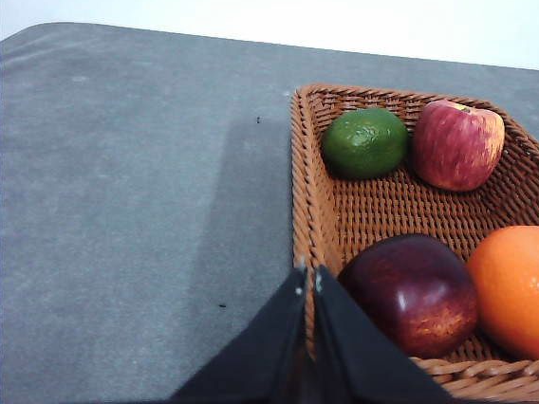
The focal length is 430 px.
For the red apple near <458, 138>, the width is 0.068 metres.
